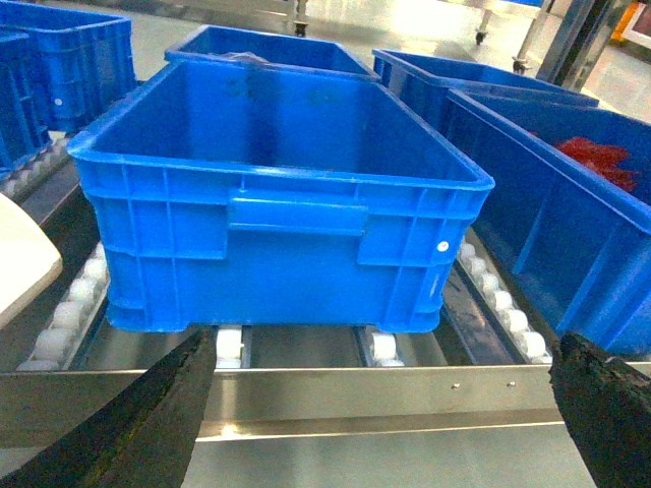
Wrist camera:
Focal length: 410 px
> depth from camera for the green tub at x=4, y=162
There isn't a green tub in this view.
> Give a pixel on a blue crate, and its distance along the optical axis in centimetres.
x=274, y=202, 29 cm
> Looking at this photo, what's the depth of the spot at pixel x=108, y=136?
The camera is 32 cm from the spot at pixel x=108, y=136.
